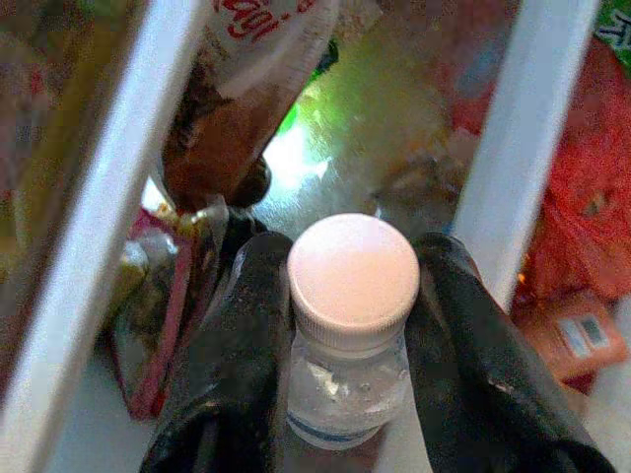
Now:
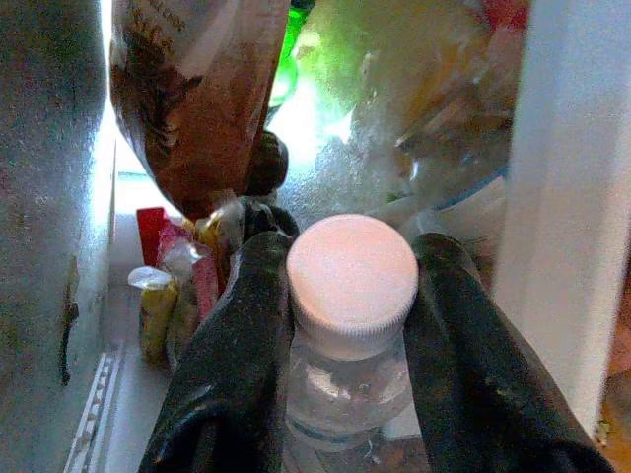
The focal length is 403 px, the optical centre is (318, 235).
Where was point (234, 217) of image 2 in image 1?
[220, 219]
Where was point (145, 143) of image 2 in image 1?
[167, 138]
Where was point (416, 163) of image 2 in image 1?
[379, 209]
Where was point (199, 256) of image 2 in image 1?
[176, 246]
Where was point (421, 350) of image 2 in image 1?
on the gripper
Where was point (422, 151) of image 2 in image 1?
[385, 201]
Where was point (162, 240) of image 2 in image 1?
[133, 227]
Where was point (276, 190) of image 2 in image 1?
[253, 206]
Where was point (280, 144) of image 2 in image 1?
[267, 169]
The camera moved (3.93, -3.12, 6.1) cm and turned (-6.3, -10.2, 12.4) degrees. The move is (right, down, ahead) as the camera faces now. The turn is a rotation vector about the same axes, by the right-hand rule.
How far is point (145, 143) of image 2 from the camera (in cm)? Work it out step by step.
In image 1: (167, 138)
Lens distortion: small
Corrected for the turn = (167, 138) rotated by (6.3, 10.2, -12.4) degrees = (220, 123)
Shift in x = 220 − 145 = 75 px
Pixels from centre = 220 − 318 = -98 px
Depth = (focal length × move right − pixels from centre × move ahead) / shift = (403 × 3.93 − (-98) × 6.1) / 75 = (1583.79 − (-597.8)) / 75 = 2181.59 / 75 = 29.1 cm
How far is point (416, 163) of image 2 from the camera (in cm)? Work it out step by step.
In image 1: (379, 209)
Lens distortion: small
Corrected for the turn = (379, 209) rotated by (6.3, 10.2, -12.4) degrees = (444, 141)
Shift in x = 444 − 416 = 28 px
Pixels from centre = 444 − 318 = 126 px
Depth = (focal length × move right − pixels from centre × move ahead) / shift = (403 × 3.93 − 126 × 6.1) / 28 = (1583.79 − 768.6) / 28 = 815.19 / 28 = 29.1 cm
